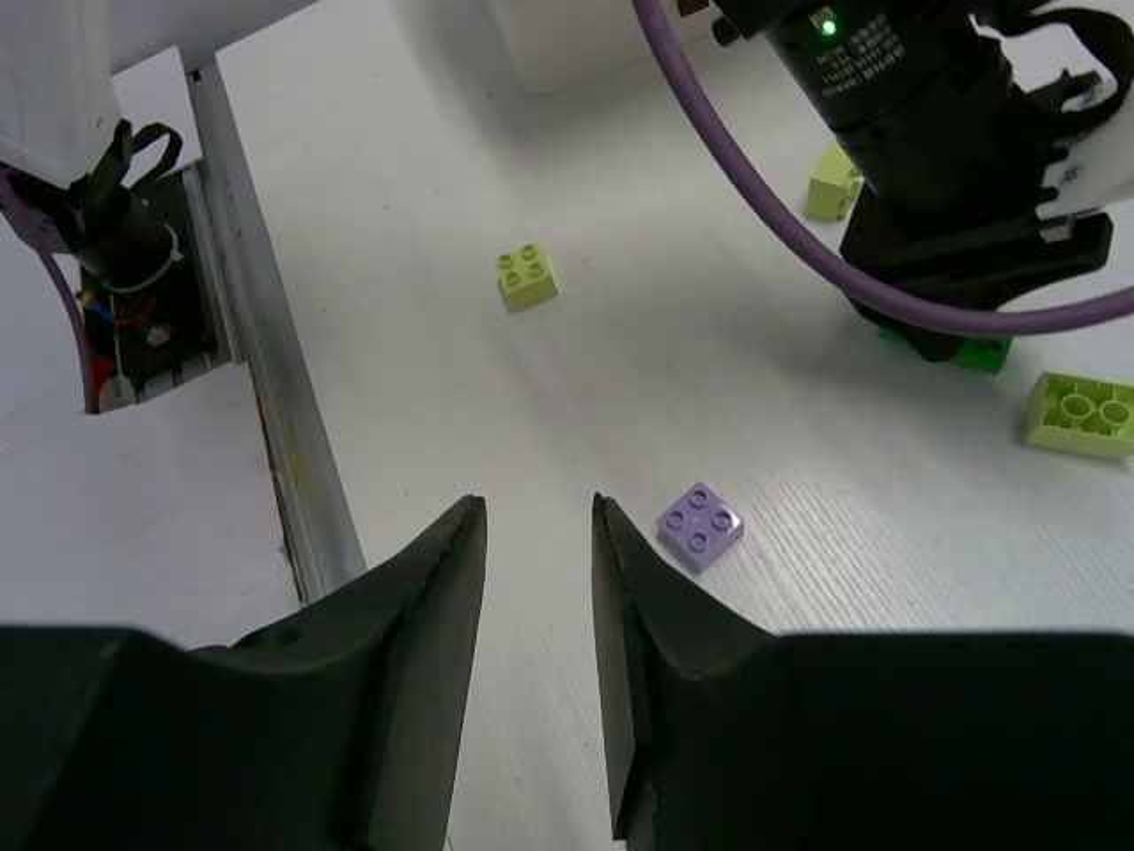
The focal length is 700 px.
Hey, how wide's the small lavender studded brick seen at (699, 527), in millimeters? About 37 mm across.
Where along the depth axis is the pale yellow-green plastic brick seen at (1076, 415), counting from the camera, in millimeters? Roughly 340 mm from the viewpoint.
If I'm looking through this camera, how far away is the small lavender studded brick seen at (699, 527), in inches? Around 13.7 in.
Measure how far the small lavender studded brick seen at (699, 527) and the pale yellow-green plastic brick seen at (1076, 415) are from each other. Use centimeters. They're about 19.5 cm apart.
